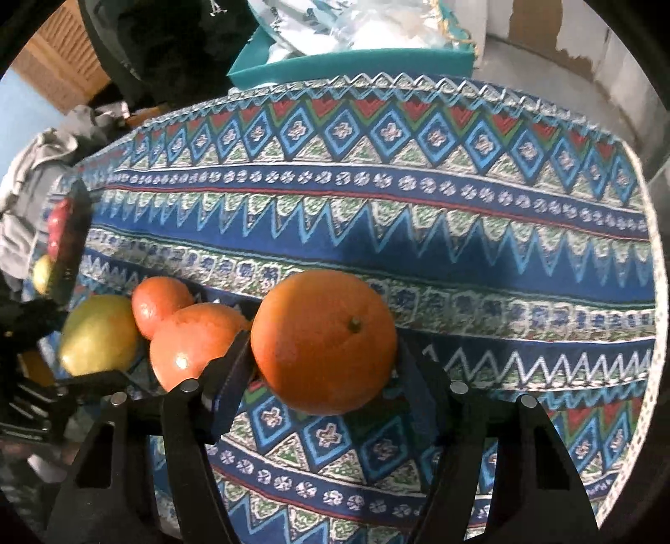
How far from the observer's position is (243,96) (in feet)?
0.66

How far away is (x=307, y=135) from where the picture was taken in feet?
0.59

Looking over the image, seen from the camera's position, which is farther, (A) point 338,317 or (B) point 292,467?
(B) point 292,467

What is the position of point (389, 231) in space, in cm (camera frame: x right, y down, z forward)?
(4.0, -2.5, 15.6)

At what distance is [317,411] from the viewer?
9.6 cm

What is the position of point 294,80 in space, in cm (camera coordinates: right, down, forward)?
(-4.2, -26.5, 28.7)

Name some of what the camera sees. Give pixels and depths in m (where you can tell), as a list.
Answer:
- large orange (325,341): 0.090 m
- mango (99,335)

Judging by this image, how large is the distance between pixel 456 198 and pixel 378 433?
0.15 metres

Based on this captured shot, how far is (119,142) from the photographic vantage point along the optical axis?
0.29 m

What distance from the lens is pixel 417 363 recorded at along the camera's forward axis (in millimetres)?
86

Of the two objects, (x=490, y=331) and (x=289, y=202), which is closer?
(x=490, y=331)

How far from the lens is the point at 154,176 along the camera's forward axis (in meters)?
0.22

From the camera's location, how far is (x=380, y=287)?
149mm

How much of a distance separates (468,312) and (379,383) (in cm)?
7.2

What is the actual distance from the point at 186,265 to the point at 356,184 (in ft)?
0.48

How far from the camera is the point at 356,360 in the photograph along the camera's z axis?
0.09 meters

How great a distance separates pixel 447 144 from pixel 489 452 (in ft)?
0.66
